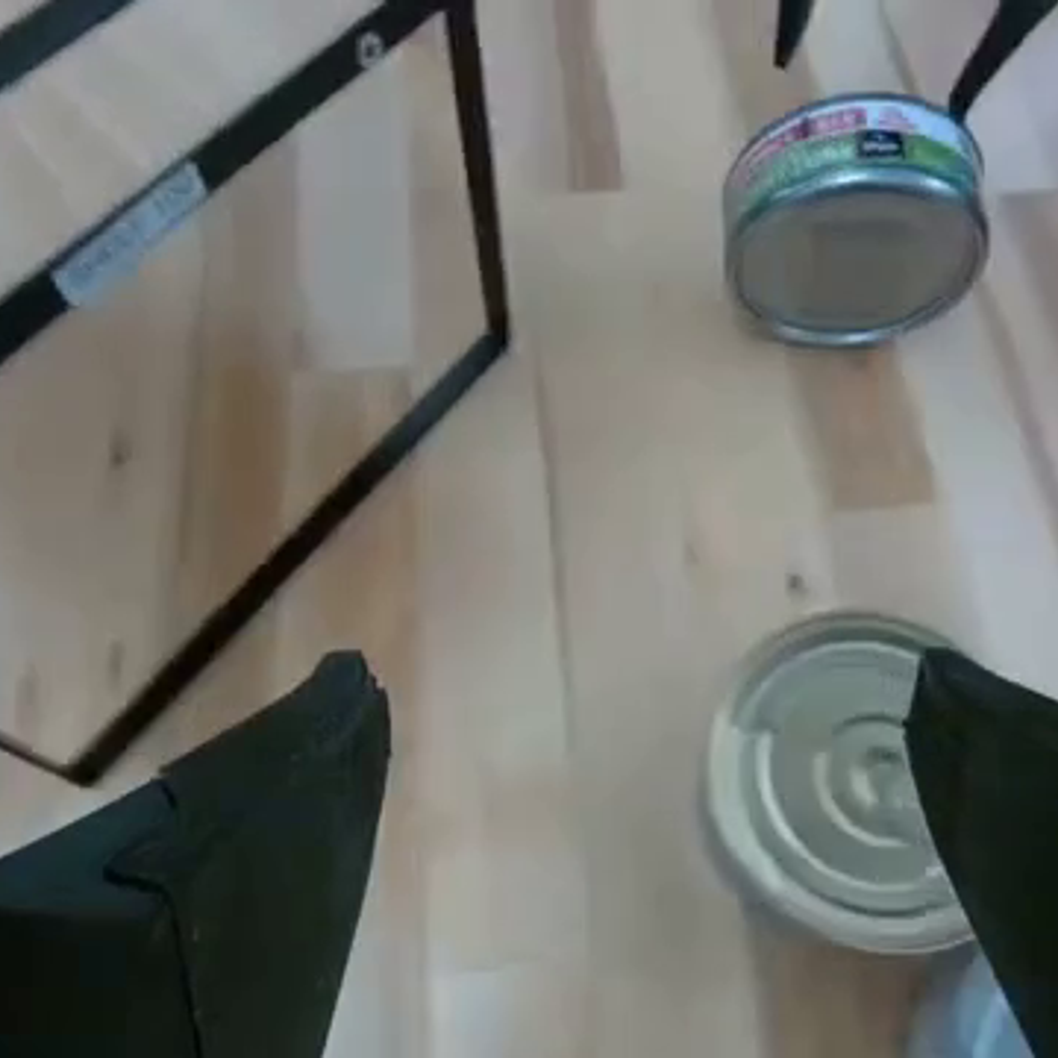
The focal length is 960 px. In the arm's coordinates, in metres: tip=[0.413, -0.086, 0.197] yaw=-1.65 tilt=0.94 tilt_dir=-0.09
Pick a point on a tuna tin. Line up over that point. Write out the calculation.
Tuna tin: at (853, 180)
Where the gripper would land: (588, 967)
Offset right in the picture ≈ 0.078 m
Offset up in the picture ≈ 0.198 m
Picture right, in the arm's axes = (cos(yaw), sin(yaw)) = (cos(-1.65), sin(-1.65)) = (-0.079, -0.997)
Picture up, in the arm's axes = (-sin(yaw), cos(yaw)) = (0.997, -0.079)
Move = offset right · picture right + offset up · picture up = 0.078 · (-0.079, -0.997) + 0.198 · (0.997, -0.079) = (0.191, -0.093) m
Goal = tip + move = (0.413, -0.086) + (0.191, -0.093) = (0.604, -0.179) m
Distance to move = √(0.191² + (-0.093)²) = 0.212 m
Lined up already (within 0.02 m)? 0.212 ≥ 0.02, so no
